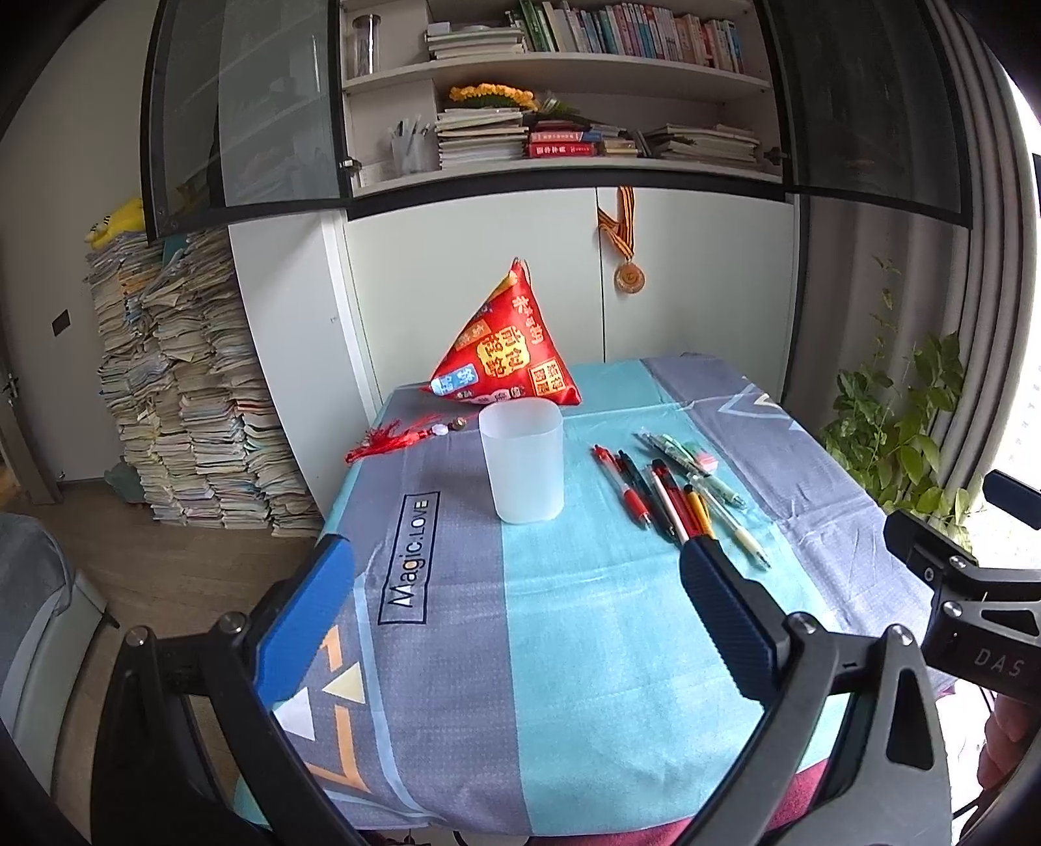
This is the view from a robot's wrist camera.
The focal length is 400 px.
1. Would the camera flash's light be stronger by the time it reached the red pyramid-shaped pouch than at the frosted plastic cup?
no
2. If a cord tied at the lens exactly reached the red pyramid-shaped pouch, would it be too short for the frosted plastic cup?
no
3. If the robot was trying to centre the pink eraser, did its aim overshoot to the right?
no
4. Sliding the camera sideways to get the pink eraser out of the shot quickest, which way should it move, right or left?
left
